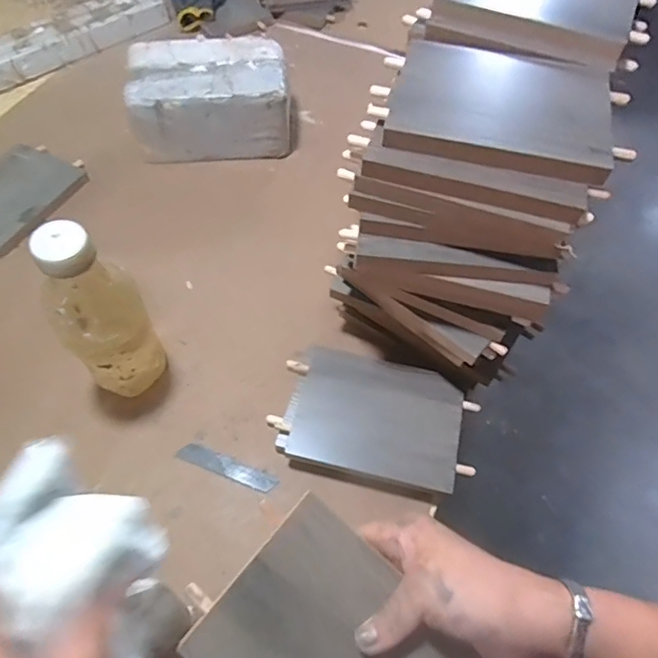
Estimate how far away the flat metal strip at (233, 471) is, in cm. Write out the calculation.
Edges: (181, 448), (275, 487)
True span ~ 9.5 cm
Span in pixels = sqrt((275 - 181)**2 + (487 - 448)**2) = 102 px
Focal length ~ 510 px
Distance from the camera = focal length * true span / span in pixels = 510 * 9.5 / 102 = 47.5 cm
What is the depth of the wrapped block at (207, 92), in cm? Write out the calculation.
Edges: (124, 100), (290, 100)
True span ~ 22.3 cm
Span in pixels = 290 - 124 = 166 px
Distance from the camera = focal length * true span / span in pixels = 510 * 22.3 / 166 = 68.5 cm
